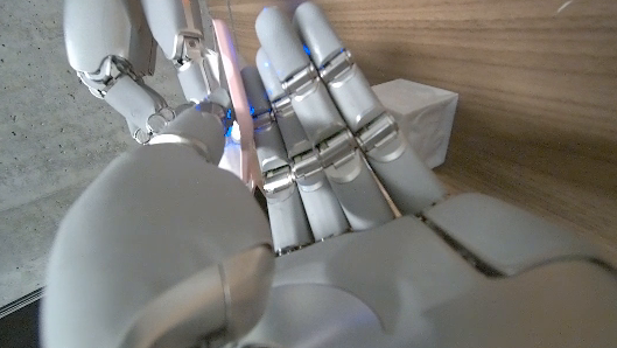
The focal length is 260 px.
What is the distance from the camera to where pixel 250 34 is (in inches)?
19.63

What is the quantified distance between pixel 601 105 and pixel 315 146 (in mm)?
141

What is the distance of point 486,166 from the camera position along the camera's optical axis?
0.613ft

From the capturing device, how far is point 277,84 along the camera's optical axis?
0.109 metres

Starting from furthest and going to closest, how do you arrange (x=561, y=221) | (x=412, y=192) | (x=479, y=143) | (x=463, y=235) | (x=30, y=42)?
(x=30, y=42) > (x=479, y=143) > (x=561, y=221) > (x=412, y=192) > (x=463, y=235)

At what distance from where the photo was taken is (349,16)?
0.253 meters

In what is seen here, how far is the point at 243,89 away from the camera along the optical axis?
105 millimetres

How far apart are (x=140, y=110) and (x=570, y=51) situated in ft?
0.823

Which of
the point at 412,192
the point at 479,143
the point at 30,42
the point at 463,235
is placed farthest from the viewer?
the point at 30,42

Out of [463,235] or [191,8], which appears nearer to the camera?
[463,235]

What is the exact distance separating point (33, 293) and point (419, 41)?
110.0 cm

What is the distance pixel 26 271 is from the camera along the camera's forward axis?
74.0 cm

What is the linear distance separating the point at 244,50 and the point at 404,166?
0.559 metres

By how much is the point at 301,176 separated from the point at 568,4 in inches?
5.81

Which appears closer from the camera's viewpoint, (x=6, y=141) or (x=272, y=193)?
(x=272, y=193)

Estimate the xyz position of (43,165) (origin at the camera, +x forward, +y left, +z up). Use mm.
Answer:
(663, 714, 22)

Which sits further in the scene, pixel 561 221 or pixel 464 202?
pixel 561 221

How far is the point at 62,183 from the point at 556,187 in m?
1.004

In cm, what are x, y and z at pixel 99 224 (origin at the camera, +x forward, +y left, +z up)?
(4.4, 3.7, -0.8)

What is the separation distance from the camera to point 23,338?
0.594 meters

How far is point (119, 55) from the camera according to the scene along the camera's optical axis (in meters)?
0.169

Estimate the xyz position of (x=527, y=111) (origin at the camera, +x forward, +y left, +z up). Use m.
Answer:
(0.156, -0.126, 0.033)

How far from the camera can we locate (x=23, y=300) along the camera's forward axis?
2.284 ft
